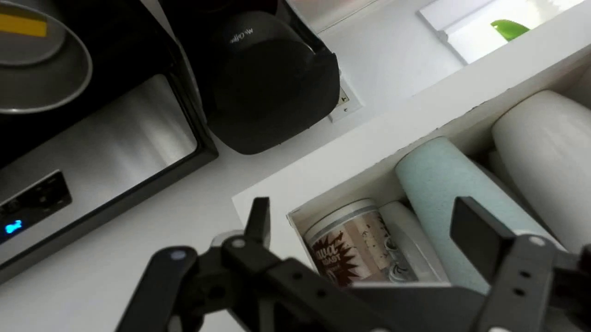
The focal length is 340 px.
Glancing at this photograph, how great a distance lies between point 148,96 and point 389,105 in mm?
444

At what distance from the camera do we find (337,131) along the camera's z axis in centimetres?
65.0

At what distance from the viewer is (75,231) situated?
0.594 metres

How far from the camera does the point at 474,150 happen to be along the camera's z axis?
0.407 metres

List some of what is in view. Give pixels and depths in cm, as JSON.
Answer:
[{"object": "pale teal cup", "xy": [443, 180], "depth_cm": 27.6}, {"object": "white cup", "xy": [549, 157], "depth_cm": 30.7}]

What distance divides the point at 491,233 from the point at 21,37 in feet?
2.213

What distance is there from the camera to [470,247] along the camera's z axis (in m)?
0.143

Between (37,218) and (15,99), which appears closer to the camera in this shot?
(15,99)

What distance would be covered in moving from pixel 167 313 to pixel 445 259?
23.9 centimetres

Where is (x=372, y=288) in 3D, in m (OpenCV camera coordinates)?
(0.021, 0.034, 0.095)

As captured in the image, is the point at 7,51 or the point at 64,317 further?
the point at 64,317

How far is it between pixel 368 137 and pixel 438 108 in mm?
63

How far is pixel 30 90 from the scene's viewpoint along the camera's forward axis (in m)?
0.542

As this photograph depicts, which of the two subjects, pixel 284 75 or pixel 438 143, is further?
pixel 284 75

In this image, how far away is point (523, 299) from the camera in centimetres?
8.1

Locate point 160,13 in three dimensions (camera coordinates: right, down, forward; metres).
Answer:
(-0.259, -0.293, 0.638)

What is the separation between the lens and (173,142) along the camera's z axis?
57.5cm

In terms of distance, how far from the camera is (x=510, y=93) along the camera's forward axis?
29.1 cm
